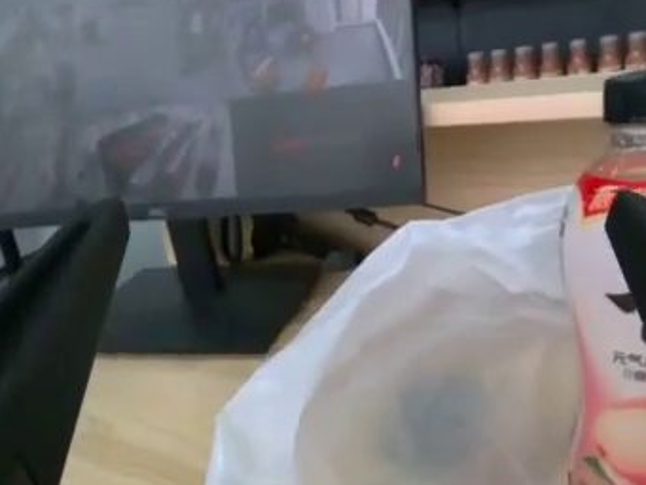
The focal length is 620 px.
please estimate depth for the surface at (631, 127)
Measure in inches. about 9.3 inches
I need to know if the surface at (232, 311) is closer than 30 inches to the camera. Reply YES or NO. YES
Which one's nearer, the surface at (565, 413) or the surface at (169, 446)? the surface at (565, 413)
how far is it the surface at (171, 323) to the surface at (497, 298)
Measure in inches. about 14.9 inches
